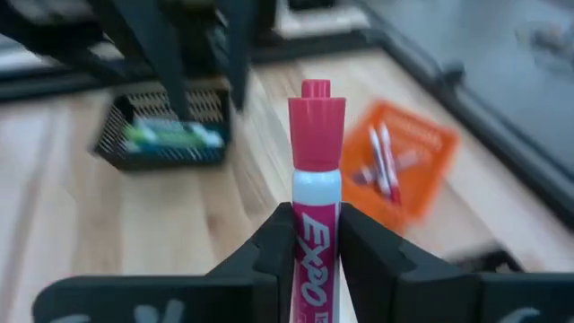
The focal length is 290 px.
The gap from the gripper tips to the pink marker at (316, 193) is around 1.9 cm.
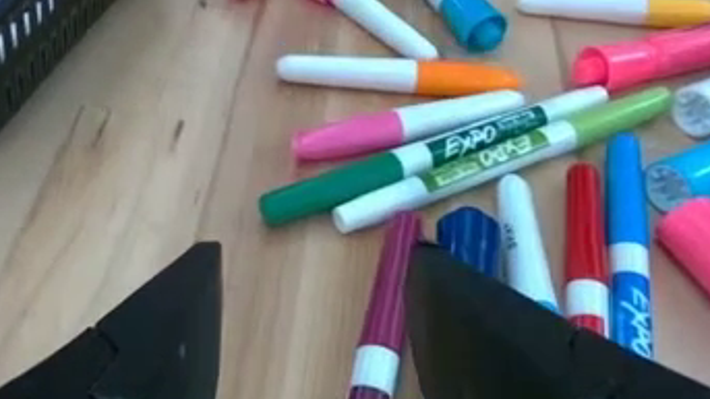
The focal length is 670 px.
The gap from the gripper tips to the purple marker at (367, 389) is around 6.9 cm.
